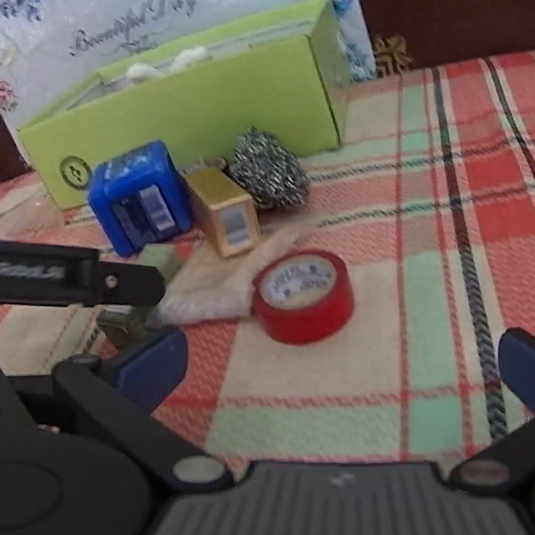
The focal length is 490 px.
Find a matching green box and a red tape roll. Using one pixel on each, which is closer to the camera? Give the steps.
Matching green box: pixel (275, 72), depth ≈ 32.6 cm
Red tape roll: pixel (305, 294), depth ≈ 21.9 cm
Depths: 21.9 < 32.6
Answer: red tape roll
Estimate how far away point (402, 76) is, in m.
0.454
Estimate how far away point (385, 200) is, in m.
0.297
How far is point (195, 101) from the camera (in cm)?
34.0
